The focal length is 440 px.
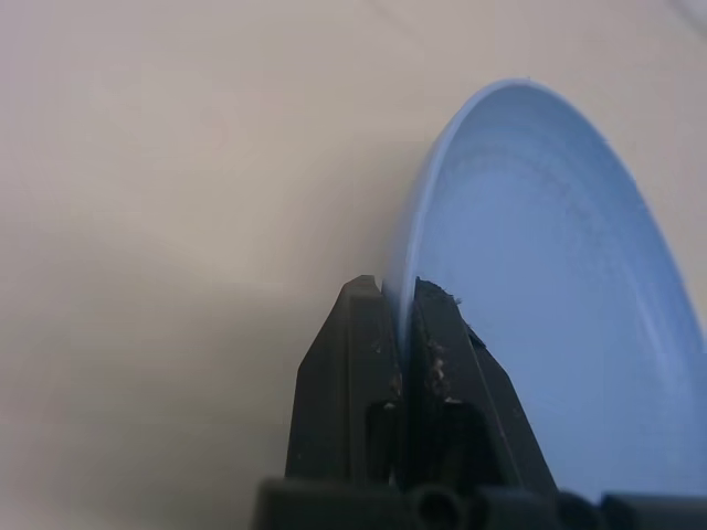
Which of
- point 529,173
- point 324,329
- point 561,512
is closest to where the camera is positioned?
point 561,512

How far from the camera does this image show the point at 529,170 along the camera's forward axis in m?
0.167

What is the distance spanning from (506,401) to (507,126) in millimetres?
117

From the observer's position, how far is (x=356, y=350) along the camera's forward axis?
0.068 m

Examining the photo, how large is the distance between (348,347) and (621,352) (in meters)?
0.179

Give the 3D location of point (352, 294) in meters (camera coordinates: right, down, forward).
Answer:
(0.000, 0.005, 0.081)

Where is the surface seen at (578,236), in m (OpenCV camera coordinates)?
(0.098, -0.013, 0.187)

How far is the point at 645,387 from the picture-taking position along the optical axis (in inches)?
7.81

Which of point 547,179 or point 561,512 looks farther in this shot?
point 547,179

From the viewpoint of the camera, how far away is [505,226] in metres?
0.159

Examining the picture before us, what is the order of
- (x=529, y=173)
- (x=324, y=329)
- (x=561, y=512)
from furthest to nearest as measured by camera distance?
(x=529, y=173)
(x=324, y=329)
(x=561, y=512)

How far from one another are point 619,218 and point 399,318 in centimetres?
17.0

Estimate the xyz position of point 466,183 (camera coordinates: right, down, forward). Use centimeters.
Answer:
(3.8, -2.8, 14.5)

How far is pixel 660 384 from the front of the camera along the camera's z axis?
0.201m

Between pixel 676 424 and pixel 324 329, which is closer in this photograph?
pixel 324 329

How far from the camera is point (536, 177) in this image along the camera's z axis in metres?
0.170

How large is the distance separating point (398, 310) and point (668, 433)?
190 millimetres

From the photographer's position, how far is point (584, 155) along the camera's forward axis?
0.181 m

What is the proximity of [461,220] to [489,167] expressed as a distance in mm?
25

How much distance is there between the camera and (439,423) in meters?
0.063

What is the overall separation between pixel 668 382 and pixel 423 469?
0.197 metres

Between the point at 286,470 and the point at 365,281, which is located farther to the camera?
the point at 365,281

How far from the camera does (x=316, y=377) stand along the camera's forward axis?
67 mm
